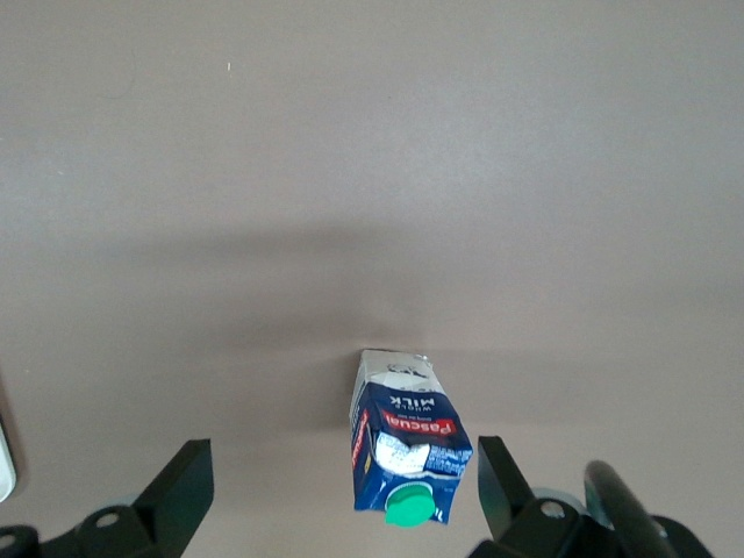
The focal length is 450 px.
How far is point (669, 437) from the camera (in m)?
0.506
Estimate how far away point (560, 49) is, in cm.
43.0
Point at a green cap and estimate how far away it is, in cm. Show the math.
Position in the image: (412, 502)
Opposite edges: (387, 506), (434, 506)
Size in pixels = 434 - 387 = 47 px
Actual size ≈ 3.2 cm
Depth = focal length × actual size / size in pixels = 450 × 3.2 / 47 = 30.6 cm
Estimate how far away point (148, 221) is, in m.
0.462
